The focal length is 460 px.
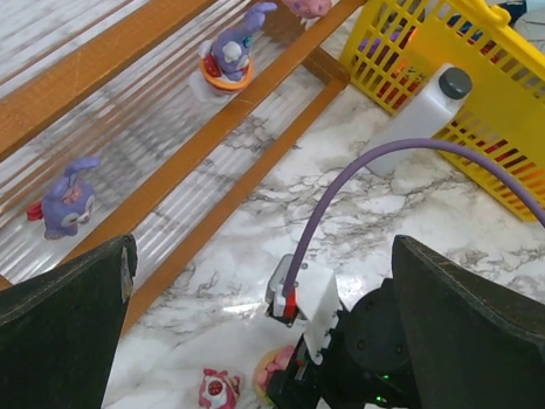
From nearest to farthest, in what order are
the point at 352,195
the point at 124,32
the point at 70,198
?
the point at 124,32 → the point at 70,198 → the point at 352,195

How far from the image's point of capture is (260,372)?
48.4 centimetres

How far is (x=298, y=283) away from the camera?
14.17 inches

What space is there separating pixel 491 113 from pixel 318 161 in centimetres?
22.6

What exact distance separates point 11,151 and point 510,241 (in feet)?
2.162

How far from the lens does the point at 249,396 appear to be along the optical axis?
48.4 centimetres

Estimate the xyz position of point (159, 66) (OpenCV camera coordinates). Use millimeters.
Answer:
(-112, -137, 452)

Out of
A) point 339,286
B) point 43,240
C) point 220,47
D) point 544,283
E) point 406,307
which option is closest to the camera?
point 406,307

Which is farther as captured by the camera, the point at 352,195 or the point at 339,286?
the point at 352,195

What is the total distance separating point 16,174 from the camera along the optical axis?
34.6cm

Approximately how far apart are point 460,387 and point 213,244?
45.0 cm

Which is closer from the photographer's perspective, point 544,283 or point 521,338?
point 521,338

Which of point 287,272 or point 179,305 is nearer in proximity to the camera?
point 287,272

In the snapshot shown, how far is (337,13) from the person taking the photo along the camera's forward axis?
19.84 inches

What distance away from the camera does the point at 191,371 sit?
47.7 centimetres

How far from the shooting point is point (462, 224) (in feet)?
2.136

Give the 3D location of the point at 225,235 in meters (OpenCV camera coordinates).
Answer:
(-0.055, 0.036, 0.540)

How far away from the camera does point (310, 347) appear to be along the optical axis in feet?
1.185

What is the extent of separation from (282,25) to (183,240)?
260mm

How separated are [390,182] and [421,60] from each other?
0.170m

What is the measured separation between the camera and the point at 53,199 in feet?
0.943

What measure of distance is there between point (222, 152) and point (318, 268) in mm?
258

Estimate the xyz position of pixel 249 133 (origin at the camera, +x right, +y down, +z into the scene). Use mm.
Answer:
(-30, -93, 599)
